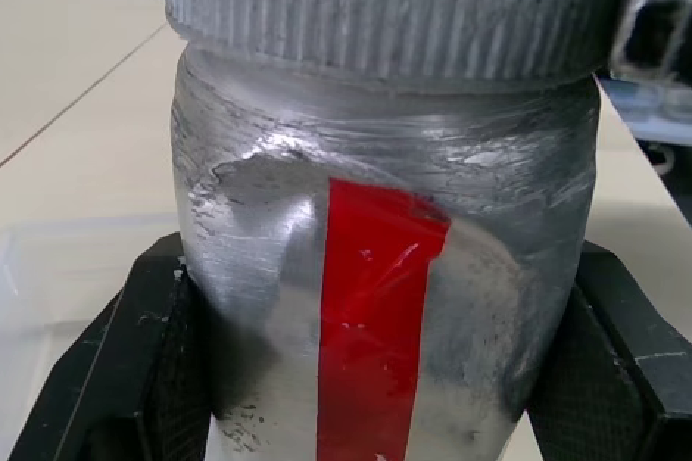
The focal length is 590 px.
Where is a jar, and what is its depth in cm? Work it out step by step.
Position in the image: (385, 324)
Endpoints: (180, 222), (585, 222)
Span in the image = 585 - 180 = 405 px
True span ~ 4.6 cm
Distance from the camera = focal length * true span / span in the image = 590 * 4.6 / 405 = 6.7 cm
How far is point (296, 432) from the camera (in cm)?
7.3
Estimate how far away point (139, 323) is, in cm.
6.7
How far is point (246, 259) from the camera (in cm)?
6.4
